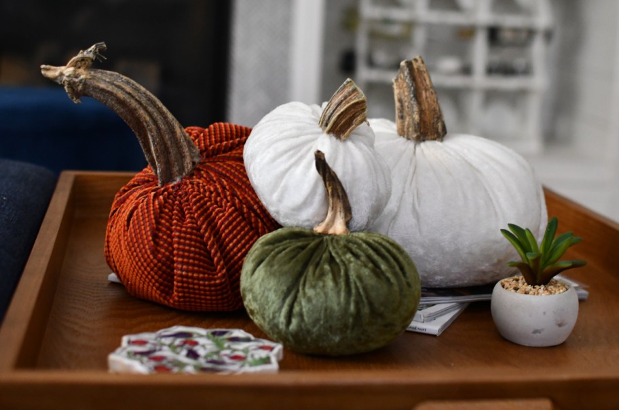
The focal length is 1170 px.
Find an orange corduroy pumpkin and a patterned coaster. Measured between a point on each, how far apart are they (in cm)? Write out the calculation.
Orange corduroy pumpkin: at (174, 198), depth ≈ 82.2 cm
Patterned coaster: at (195, 353), depth ≈ 69.7 cm
Difference in the image plane ≈ 9.7 cm
Depth difference = 82.2 - 69.7 = 12.5 cm
Straight-line distance = √(difference in the image plane² + depth difference²) = √(9.7² + 12.5²) = 15.8 cm
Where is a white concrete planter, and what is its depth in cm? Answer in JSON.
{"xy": [534, 316], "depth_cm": 76.3}
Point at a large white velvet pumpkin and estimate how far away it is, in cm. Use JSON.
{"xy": [453, 196], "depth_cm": 84.8}
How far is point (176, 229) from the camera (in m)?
0.805
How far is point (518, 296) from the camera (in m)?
0.773
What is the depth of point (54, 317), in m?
0.790
